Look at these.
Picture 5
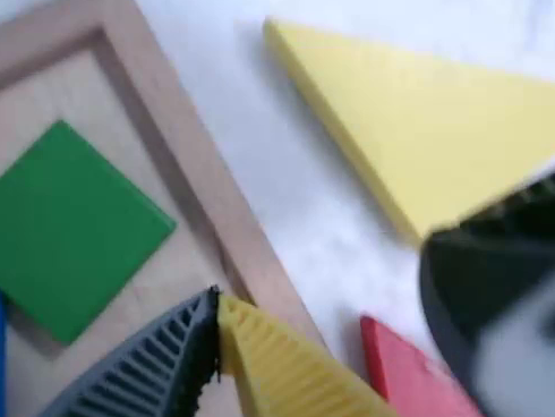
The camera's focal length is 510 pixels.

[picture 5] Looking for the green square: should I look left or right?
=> left
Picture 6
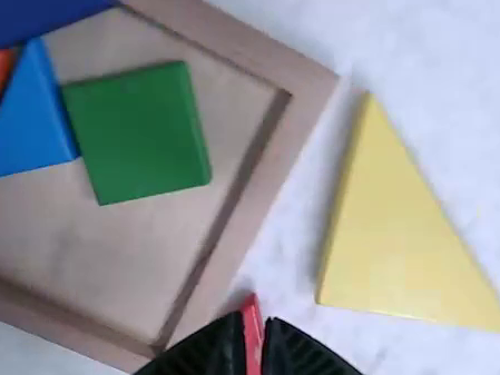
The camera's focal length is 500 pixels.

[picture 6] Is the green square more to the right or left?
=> left
